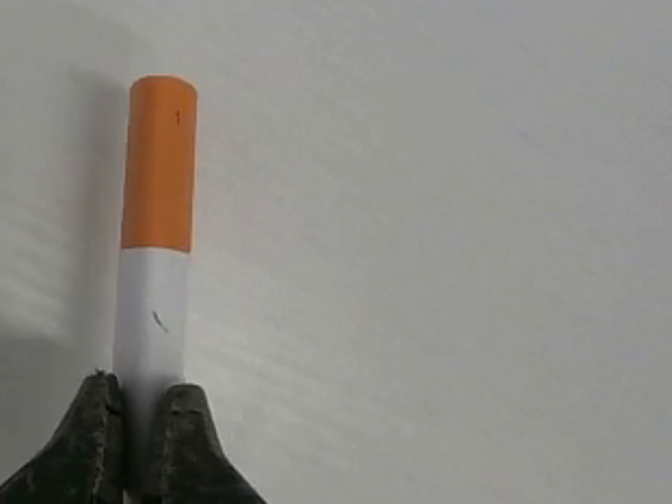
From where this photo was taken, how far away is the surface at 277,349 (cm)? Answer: roughly 17.8 centimeters
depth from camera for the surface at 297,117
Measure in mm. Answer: roughly 179 millimeters
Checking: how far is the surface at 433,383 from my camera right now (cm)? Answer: roughly 19.6 centimeters
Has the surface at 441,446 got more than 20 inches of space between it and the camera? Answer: no
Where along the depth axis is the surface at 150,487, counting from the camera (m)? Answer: roughly 0.093 meters
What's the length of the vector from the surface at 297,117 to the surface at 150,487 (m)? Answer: roughly 0.103 meters
